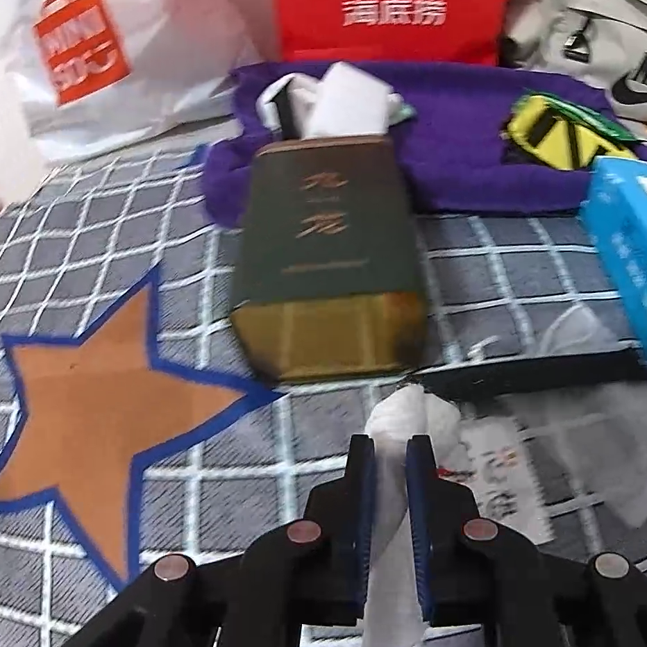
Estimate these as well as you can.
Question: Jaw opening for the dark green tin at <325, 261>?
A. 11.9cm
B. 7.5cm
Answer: B

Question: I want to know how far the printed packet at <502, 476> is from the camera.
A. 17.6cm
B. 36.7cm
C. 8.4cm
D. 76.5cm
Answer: A

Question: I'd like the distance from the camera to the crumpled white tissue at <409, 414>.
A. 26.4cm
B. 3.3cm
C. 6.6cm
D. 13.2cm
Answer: D

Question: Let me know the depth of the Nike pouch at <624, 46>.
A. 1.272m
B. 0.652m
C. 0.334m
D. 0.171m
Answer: C

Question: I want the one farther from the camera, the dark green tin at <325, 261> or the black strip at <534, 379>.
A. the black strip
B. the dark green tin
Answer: A

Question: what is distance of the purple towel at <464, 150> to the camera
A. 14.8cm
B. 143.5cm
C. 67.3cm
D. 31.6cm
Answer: D

